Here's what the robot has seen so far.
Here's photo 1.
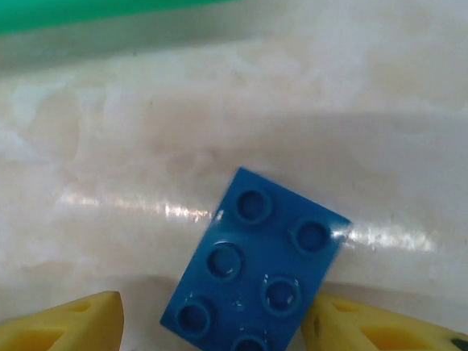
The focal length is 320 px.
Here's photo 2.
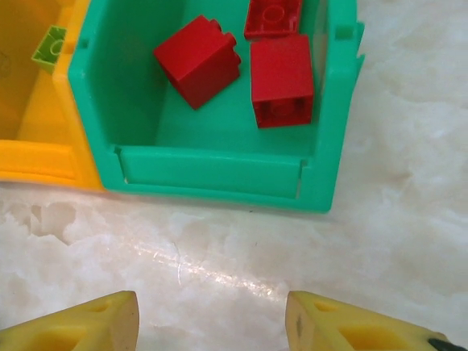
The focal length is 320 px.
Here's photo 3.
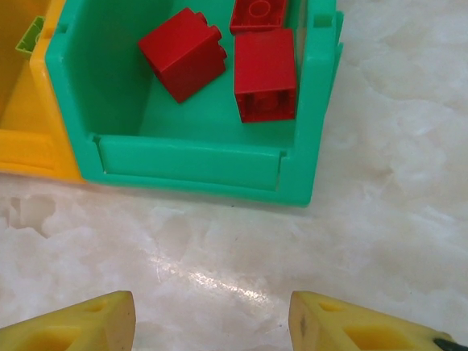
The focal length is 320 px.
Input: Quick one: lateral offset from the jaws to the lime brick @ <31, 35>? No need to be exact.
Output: Left by 0.13 metres.
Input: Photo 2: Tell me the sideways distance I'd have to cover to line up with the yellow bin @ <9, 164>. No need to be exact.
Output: Left by 0.12 metres.
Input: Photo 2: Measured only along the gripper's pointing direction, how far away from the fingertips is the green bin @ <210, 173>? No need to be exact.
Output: ~0.07 metres.
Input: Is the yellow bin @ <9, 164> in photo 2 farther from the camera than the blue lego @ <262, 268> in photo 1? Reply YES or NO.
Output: YES.
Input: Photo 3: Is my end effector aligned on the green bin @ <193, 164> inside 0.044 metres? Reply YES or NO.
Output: YES.
